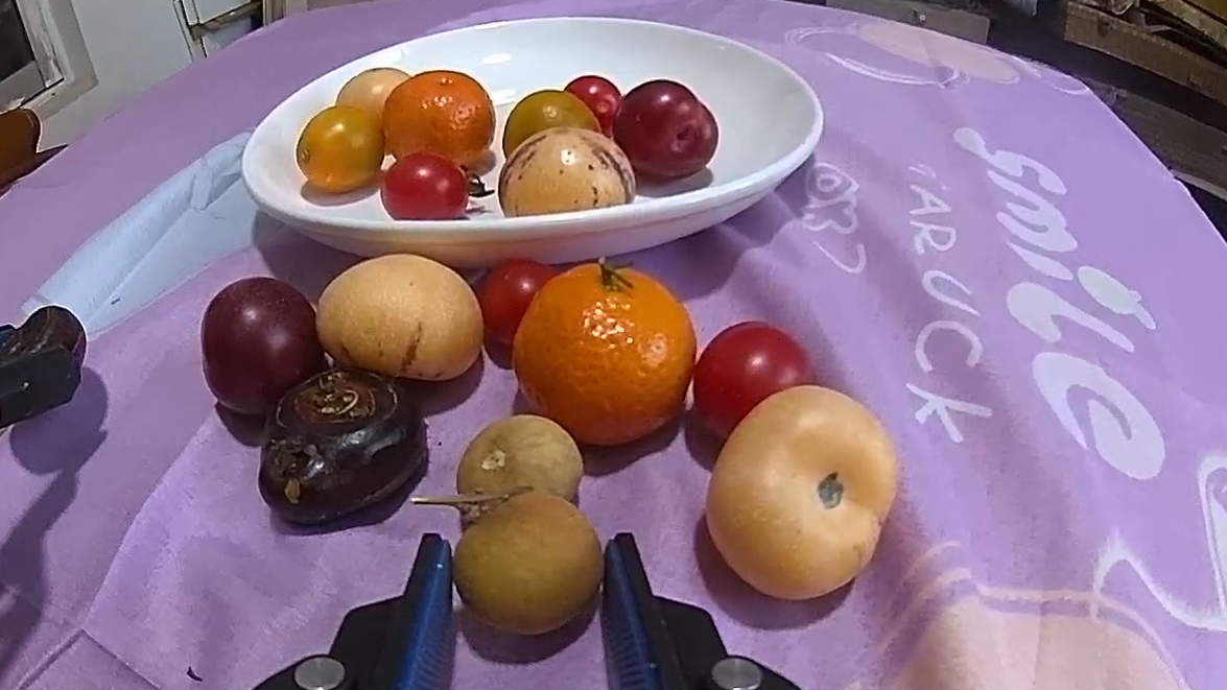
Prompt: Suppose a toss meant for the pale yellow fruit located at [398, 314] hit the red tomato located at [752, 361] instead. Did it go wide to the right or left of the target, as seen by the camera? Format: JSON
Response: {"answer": "right"}

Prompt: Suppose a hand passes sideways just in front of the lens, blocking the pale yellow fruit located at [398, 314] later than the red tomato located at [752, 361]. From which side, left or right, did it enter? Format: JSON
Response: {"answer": "right"}

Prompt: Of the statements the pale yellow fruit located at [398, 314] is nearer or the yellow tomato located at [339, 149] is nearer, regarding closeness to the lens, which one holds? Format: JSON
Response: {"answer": "the pale yellow fruit is nearer"}

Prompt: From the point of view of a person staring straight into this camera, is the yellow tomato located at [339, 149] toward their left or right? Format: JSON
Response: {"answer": "right"}

